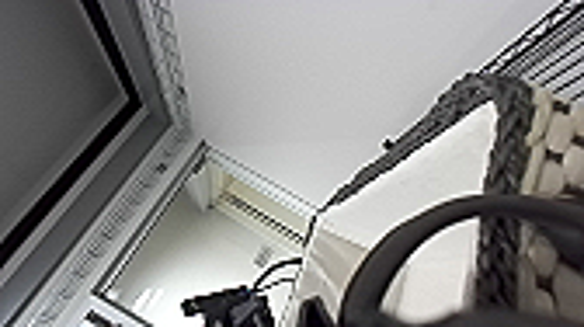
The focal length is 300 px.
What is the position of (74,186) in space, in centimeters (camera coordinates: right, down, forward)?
(-105.3, 10.0, 152.3)

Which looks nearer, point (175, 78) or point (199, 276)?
point (175, 78)

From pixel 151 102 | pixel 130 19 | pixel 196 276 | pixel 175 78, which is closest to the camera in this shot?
pixel 130 19

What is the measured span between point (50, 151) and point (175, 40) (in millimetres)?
954

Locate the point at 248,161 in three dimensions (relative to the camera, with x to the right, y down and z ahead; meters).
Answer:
(-0.193, -0.025, 1.680)

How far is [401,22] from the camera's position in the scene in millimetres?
600

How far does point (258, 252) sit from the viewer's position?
10.457ft

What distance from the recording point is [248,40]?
86.9 centimetres

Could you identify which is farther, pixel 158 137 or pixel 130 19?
pixel 158 137

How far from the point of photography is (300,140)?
1216 mm

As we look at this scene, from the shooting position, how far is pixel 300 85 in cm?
92.2

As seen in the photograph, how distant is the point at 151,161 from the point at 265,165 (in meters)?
0.619

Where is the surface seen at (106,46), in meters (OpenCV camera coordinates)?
(-0.843, -0.567, 1.436)

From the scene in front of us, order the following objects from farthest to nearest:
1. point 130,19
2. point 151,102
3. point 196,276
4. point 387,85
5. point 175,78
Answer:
point 196,276, point 151,102, point 175,78, point 130,19, point 387,85

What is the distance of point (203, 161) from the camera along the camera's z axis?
1.906 metres

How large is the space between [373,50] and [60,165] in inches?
64.28

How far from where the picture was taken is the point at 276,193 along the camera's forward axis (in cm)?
183.1

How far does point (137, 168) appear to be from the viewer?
160.9 centimetres

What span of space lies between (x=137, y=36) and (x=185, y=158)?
0.736 meters

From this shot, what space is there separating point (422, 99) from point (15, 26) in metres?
1.361

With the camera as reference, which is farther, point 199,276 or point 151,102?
point 199,276

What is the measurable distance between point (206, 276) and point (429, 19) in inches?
119.47

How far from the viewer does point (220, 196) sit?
3135 millimetres
